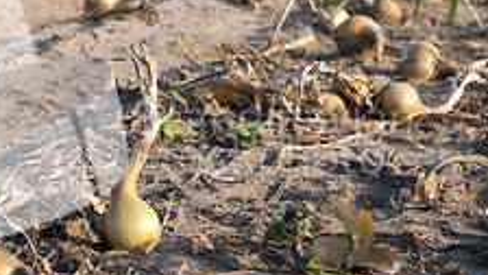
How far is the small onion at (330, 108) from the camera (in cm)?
343.9
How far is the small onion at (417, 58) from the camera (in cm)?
392.7
